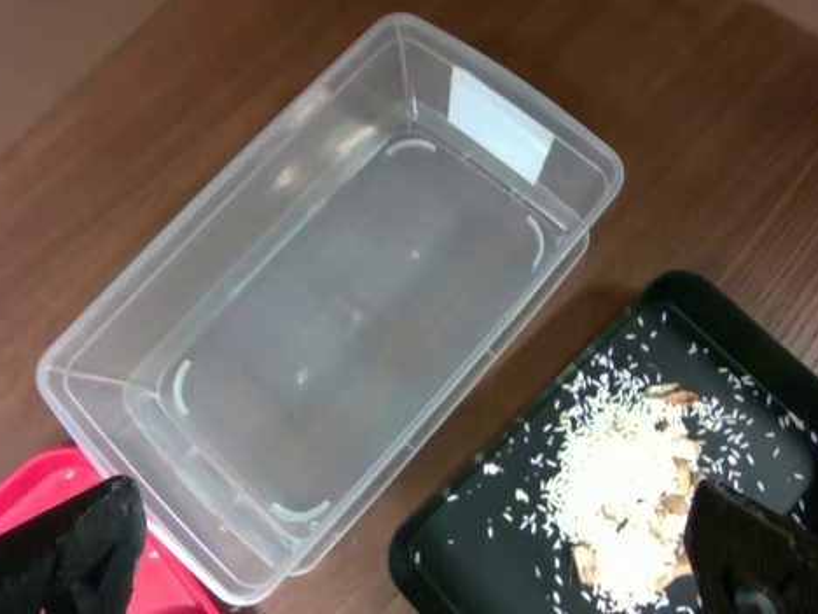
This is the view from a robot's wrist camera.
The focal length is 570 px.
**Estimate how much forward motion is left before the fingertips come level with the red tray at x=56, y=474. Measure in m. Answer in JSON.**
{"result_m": 0.238}

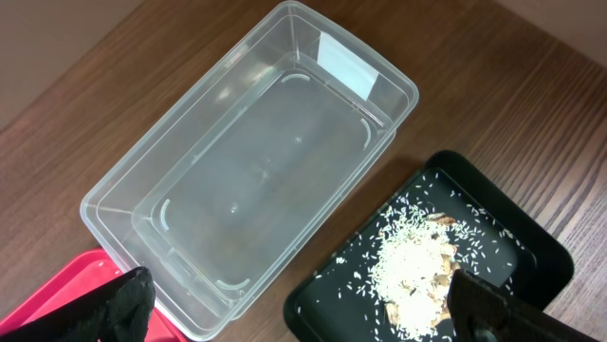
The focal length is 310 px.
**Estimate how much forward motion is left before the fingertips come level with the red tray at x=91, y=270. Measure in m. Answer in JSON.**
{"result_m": 0.220}

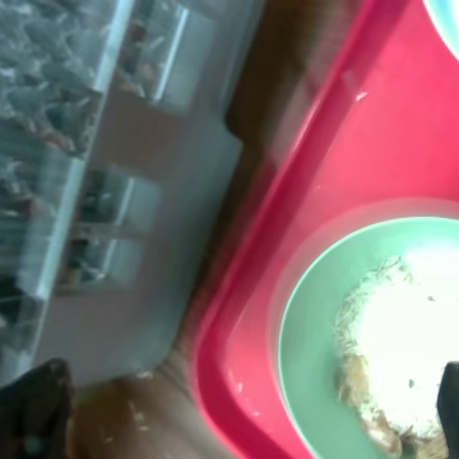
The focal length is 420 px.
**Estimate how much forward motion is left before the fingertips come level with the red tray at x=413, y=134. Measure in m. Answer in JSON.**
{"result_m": 0.139}

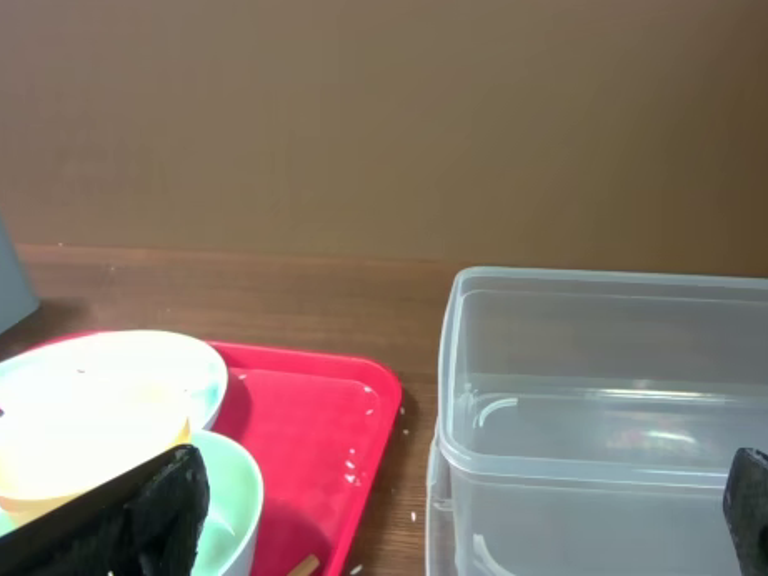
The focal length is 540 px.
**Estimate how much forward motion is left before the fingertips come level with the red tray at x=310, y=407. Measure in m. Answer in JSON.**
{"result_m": 0.242}

